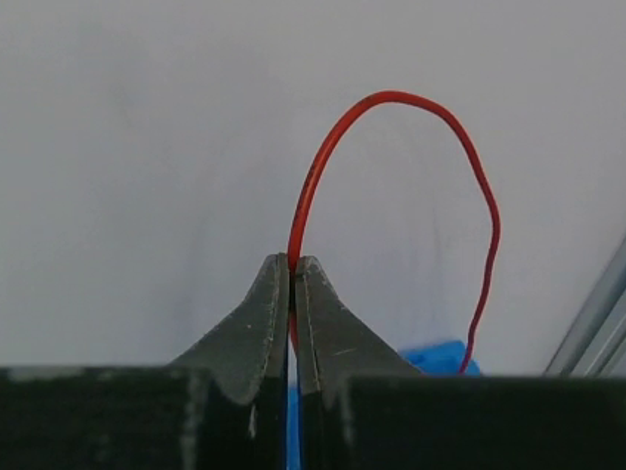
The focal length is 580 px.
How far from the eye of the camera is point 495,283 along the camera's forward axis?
384mm

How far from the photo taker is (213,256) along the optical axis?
27.3cm

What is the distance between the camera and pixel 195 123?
8.67 inches

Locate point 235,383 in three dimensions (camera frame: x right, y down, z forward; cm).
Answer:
(-1.0, 1.8, 7.2)

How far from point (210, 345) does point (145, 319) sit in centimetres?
20.9

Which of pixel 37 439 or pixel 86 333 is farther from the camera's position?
pixel 86 333

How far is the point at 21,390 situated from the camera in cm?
3.4

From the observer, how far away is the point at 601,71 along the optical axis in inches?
11.01

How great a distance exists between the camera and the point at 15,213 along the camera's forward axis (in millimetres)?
219

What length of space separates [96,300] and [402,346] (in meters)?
0.212

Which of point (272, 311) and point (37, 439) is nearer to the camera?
point (37, 439)

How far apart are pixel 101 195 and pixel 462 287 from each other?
236mm

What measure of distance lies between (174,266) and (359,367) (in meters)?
0.201

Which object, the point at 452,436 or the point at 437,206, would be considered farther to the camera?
the point at 437,206

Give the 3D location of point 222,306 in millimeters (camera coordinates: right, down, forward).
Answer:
(-47, 37, 301)

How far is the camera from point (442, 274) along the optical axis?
1.159ft

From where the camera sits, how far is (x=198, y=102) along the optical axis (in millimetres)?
214

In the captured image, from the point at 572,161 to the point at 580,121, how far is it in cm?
2.8

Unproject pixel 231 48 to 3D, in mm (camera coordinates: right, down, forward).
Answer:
(-30, -67, 204)

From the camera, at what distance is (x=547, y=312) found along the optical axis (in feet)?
1.436

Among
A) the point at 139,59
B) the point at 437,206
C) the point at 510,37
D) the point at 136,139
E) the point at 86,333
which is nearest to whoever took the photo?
the point at 139,59

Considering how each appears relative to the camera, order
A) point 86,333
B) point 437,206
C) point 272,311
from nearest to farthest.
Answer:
point 272,311
point 86,333
point 437,206

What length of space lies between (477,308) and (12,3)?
32.7cm
